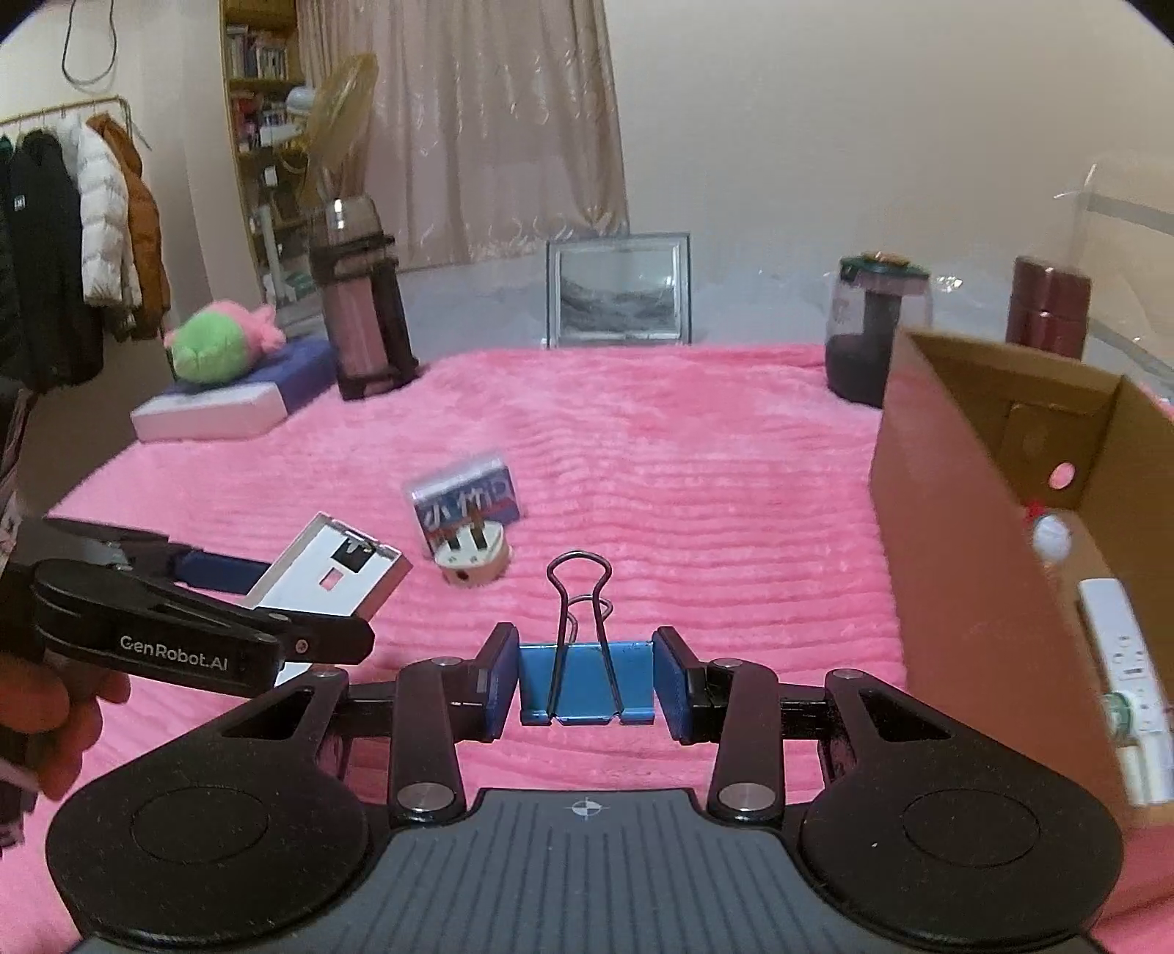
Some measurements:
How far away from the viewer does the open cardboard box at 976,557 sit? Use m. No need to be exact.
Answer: Approx. 0.17 m
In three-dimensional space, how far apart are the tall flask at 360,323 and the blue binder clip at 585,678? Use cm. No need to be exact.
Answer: Approx. 68 cm
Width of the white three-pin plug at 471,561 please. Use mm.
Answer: Approx. 49 mm
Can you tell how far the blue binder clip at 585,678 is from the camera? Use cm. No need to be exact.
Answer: Approx. 14 cm
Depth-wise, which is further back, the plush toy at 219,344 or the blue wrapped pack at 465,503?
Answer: The plush toy
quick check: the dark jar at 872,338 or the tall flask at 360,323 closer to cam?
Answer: The dark jar
